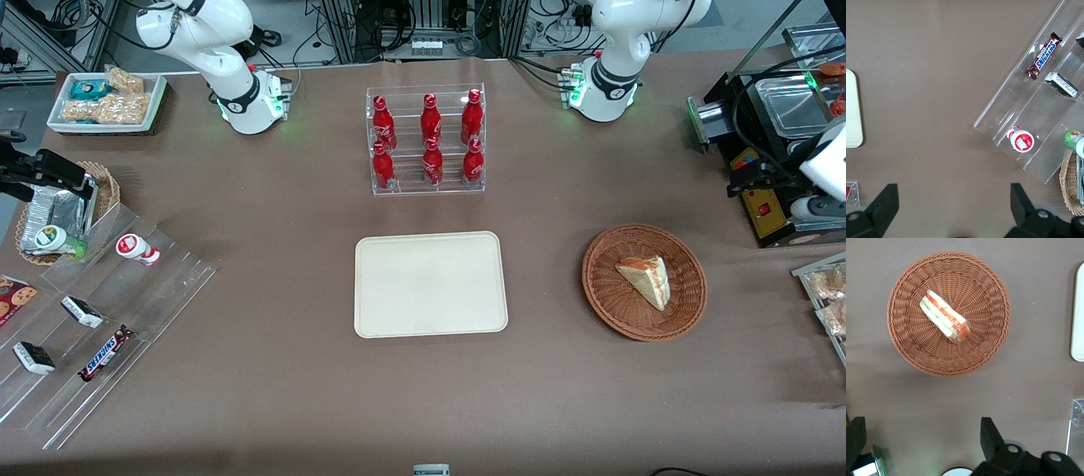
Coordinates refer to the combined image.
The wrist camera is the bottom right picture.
**What advance is still needed to bring the fingertips level with the basket at (908, 340)? Round it. Reply in plain English.**
14 inches more.

**Determine the left-right offset of the basket at (908, 340) from the fingertips. Round it. Reply in plain English.**
From here, 3 inches left.

**fingertips—the sandwich at (944, 317) distance? Round it. Reply in plain English.**
The gap is 11 inches.

**Work out whether, in its camera frame, the gripper shifts up or down to point straight at the basket at (908, 340). Reply in plain English.**
The answer is up.

